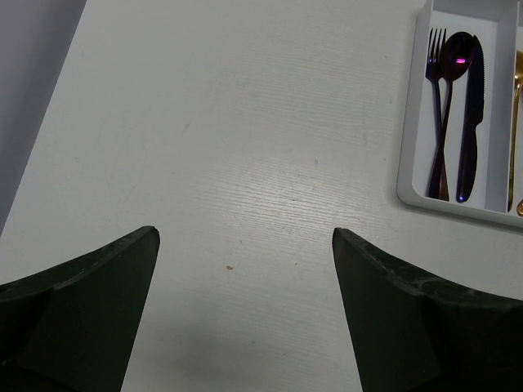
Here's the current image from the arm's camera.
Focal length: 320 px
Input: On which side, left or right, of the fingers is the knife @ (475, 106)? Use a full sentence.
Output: With the gripper as reference, the knife @ (475, 106) sits to the right.
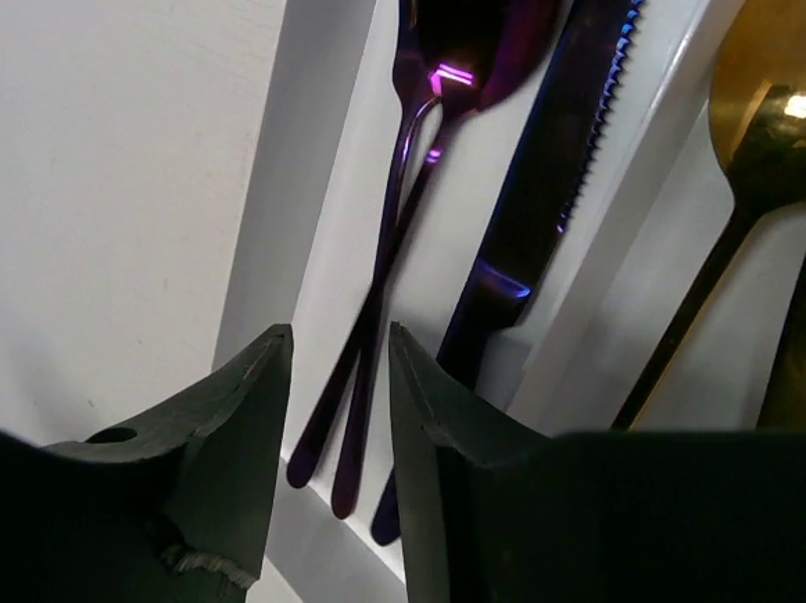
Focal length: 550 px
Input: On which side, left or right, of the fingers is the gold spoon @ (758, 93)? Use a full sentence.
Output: With the gripper as reference, the gold spoon @ (758, 93) sits to the right.
